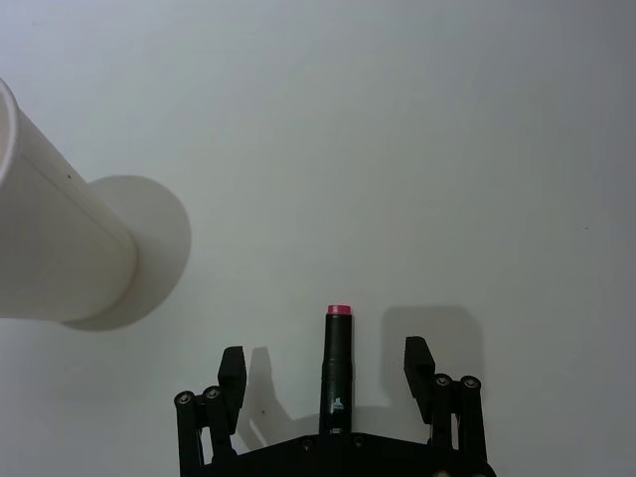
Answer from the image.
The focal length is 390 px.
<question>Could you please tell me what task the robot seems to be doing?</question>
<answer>The gripper seems to be lining up to pick up a dark, pen-like object.</answer>
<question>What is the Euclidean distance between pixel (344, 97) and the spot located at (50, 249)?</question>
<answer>It comes to 195 millimeters.</answer>
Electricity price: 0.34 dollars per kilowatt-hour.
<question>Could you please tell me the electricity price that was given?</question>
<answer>The electricity price given is 0.34 dollars per kilowatt-hour.</answer>
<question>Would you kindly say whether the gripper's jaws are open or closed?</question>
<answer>They are open.</answer>
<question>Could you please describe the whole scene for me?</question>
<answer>A black two-fingered gripper reaches in from the bottom edge over a plain, pale surface. Between its fingers is a slim black object with a pinkish-red end, and a white, cup-like object is partly visible at the left. Soft shadows fall on the surface.</answer>
